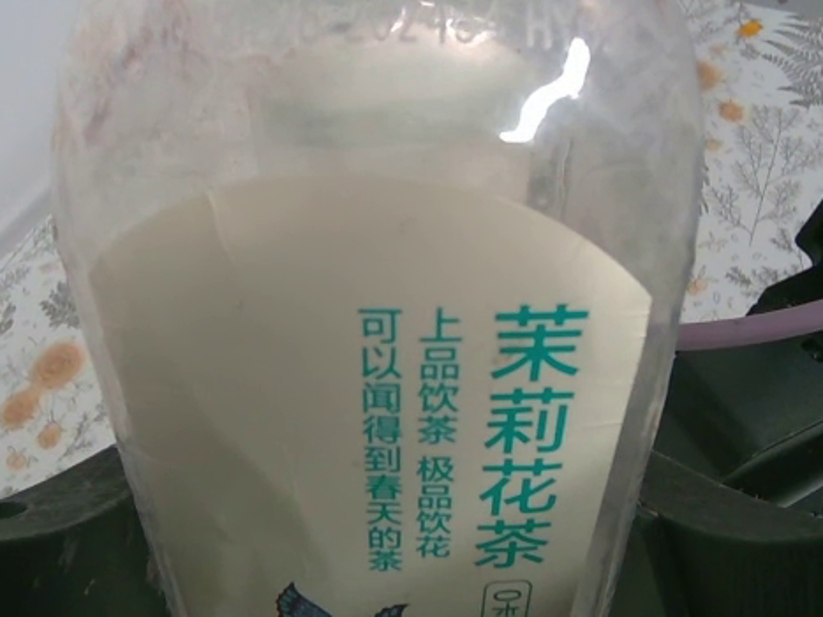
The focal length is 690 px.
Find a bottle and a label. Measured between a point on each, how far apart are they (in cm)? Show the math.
Bottle: at (376, 136), depth ≈ 5.7 cm
Label: at (376, 372), depth ≈ 6.3 cm
Gap in the image plane ≈ 2.0 cm
Depth gap = 6.3 − 5.7 = 0.6 cm
Total distance = √(gap in the image plane² + depth gap²) = √(2.0² + 0.6²) = 2.1 cm
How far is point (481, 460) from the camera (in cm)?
6.8
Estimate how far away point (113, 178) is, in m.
0.065
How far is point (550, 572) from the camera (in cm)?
7.7
